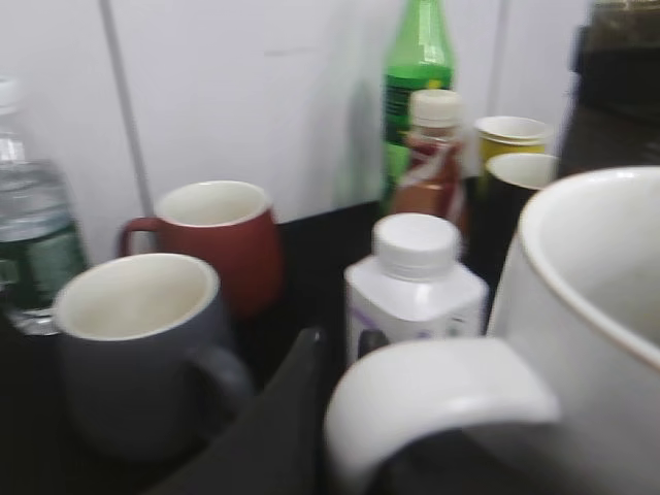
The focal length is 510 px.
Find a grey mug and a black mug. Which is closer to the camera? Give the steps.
Grey mug: pixel (134, 351), depth ≈ 23.2 cm
Black mug: pixel (516, 186), depth ≈ 38.4 cm
Compare the depths: 23.2 < 38.4
Closer to the camera: grey mug
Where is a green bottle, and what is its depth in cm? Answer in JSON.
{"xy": [419, 72], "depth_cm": 41.7}
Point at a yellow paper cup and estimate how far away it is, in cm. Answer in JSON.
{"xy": [510, 134], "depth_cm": 54.7}
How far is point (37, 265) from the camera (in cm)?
33.6
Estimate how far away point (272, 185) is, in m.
0.485
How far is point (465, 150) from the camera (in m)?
0.592
